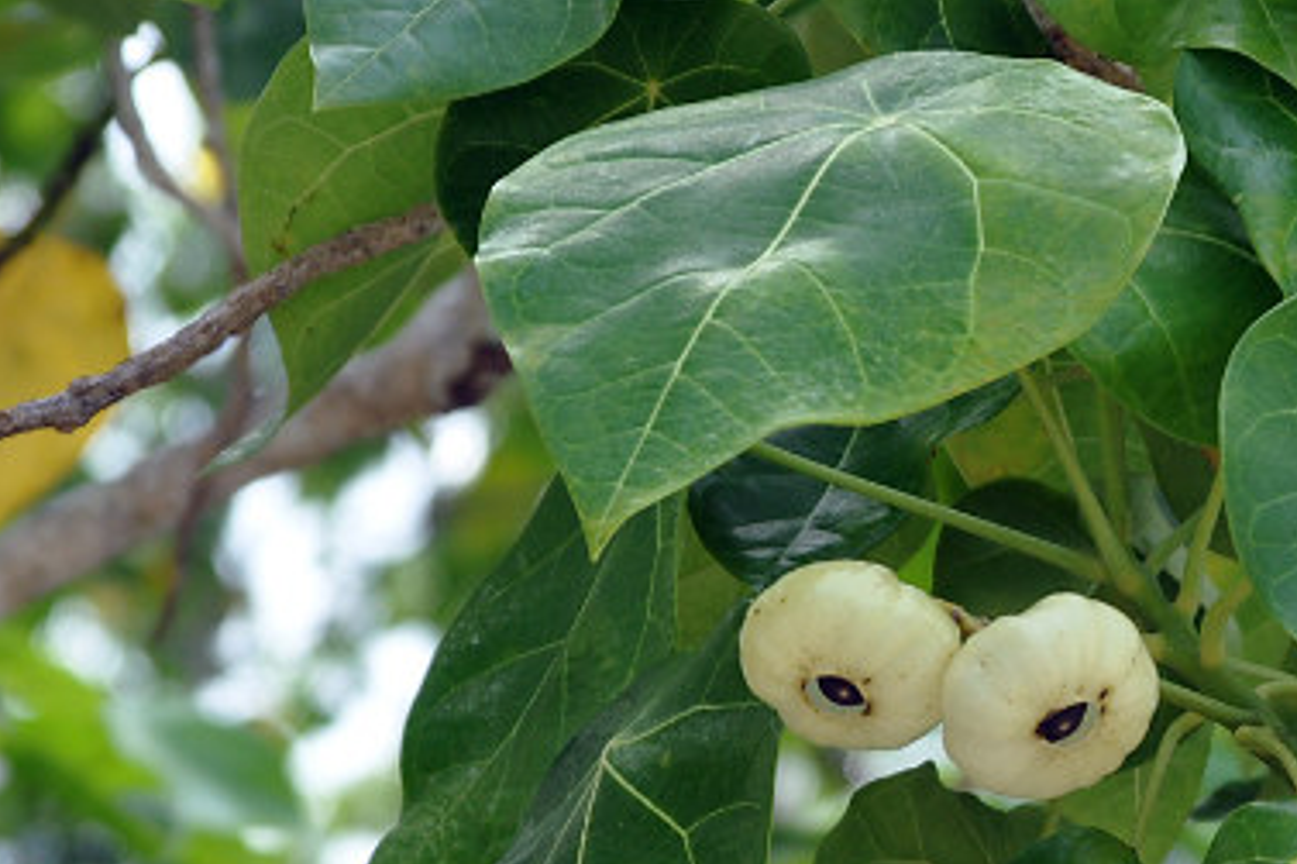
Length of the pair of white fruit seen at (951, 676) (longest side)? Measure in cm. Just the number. 7.7
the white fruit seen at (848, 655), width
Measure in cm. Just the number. 3.8
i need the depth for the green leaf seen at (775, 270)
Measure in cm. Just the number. 71.6
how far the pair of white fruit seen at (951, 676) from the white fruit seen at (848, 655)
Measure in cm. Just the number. 1.9
